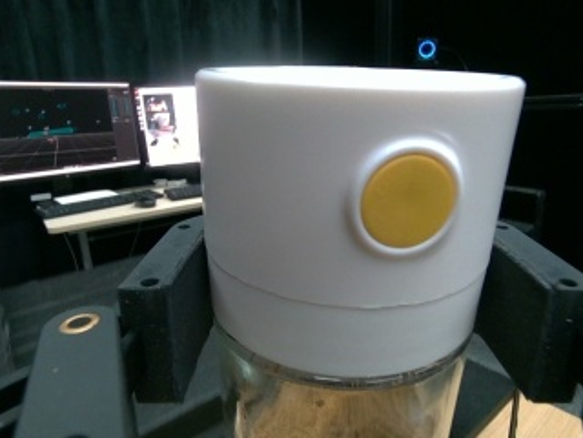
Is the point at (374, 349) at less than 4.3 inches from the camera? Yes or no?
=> Yes.
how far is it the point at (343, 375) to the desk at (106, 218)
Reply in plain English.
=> That's roughly 52.8 inches.
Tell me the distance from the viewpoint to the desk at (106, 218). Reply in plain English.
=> It's roughly 49.8 inches from the lens.
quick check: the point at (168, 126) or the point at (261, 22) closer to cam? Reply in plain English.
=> The point at (168, 126) is in front.
